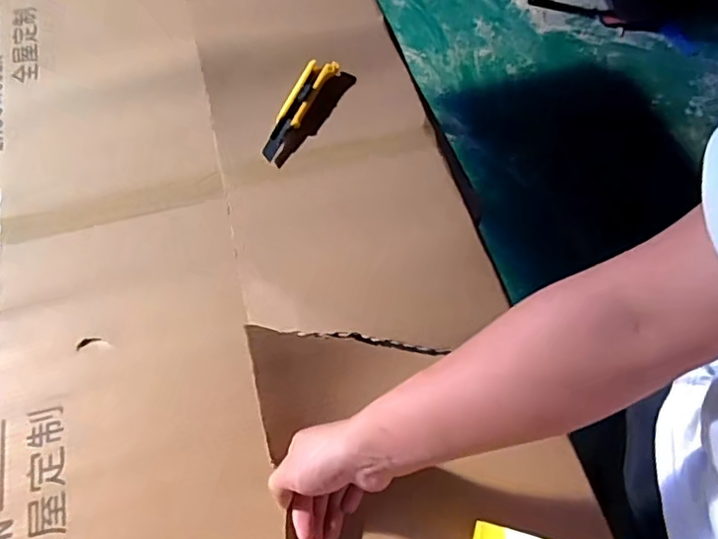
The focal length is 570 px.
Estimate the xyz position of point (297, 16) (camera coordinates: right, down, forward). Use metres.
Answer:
(-0.090, -0.368, 0.823)

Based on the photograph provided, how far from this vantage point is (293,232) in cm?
66.9

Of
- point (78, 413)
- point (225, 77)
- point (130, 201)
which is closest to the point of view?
point (78, 413)

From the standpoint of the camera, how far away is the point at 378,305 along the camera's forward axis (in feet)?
2.023

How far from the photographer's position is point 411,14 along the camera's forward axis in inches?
78.83

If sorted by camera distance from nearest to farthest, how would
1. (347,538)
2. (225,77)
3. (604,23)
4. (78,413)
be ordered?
1. (347,538)
2. (78,413)
3. (225,77)
4. (604,23)

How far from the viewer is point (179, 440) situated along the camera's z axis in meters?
0.559

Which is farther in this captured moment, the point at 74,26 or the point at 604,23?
the point at 604,23

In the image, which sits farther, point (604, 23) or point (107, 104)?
point (604, 23)

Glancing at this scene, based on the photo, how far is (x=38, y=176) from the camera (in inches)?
27.80

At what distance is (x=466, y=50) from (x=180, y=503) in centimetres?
178.2

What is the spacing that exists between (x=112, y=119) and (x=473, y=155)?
3.811 feet

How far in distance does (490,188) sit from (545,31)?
760 mm

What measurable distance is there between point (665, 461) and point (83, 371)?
1.933 feet

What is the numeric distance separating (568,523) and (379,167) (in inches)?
17.53

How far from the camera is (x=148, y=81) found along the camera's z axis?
0.784 m

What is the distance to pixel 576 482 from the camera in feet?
1.804

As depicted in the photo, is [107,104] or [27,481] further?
[107,104]

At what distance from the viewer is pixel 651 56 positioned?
1957 millimetres

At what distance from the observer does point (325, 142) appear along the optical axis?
73.6 cm

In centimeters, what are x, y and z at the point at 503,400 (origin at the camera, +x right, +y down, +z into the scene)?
(9.9, 9.0, 39.2)

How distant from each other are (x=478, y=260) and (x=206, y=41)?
48.3cm

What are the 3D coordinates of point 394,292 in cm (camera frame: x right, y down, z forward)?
(3.8, 2.5, 62.5)
